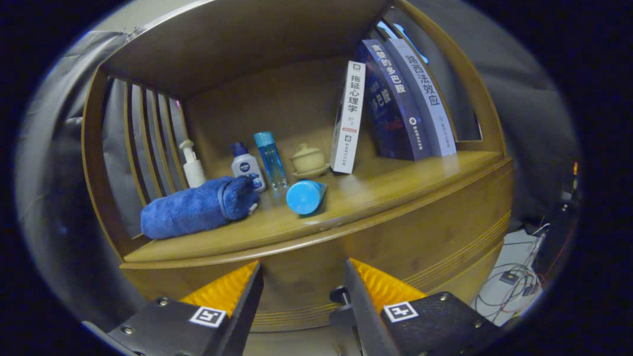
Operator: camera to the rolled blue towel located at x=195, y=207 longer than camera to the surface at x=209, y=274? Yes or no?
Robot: Yes.
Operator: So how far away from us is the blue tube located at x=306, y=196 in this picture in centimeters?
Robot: 17.2 centimeters.
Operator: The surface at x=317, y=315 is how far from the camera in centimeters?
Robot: 14.3 centimeters.
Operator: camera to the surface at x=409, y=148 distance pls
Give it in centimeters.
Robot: 29.1 centimeters.
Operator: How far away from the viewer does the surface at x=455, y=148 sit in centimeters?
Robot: 24.6 centimeters.
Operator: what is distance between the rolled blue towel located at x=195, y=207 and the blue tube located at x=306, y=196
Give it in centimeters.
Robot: 13.9 centimeters.
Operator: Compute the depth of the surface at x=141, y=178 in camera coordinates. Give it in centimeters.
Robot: 23.1 centimeters.
